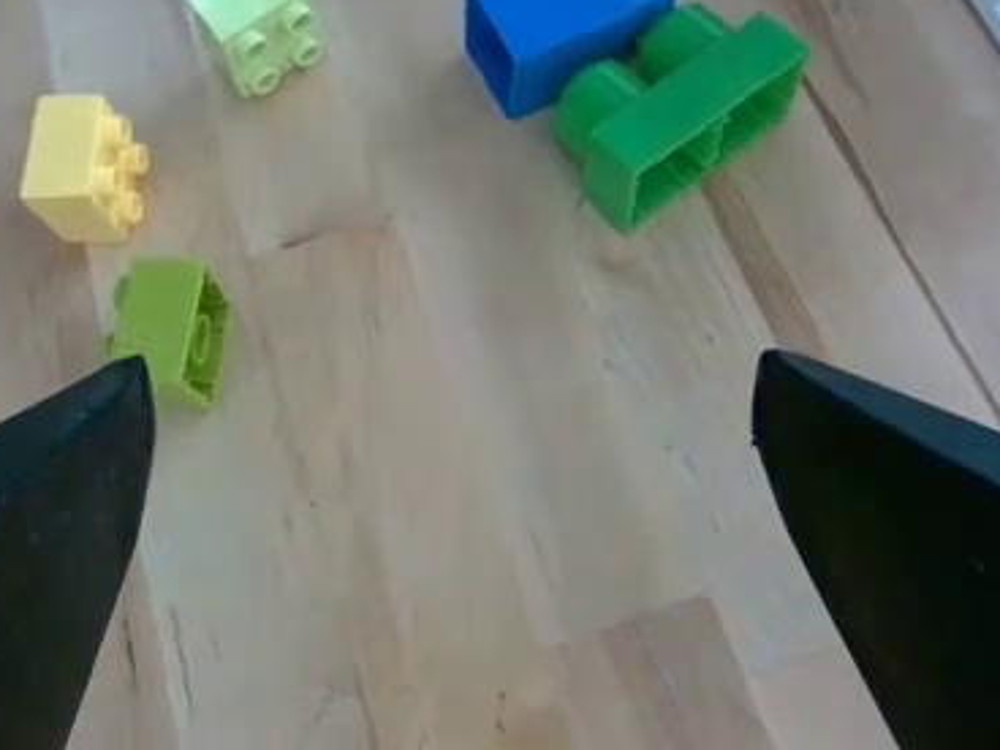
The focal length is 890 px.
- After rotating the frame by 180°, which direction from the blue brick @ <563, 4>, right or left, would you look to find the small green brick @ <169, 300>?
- right
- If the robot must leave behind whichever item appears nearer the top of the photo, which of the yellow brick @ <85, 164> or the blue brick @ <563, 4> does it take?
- the yellow brick
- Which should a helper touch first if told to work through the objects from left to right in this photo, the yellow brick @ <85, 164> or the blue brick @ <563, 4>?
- the yellow brick
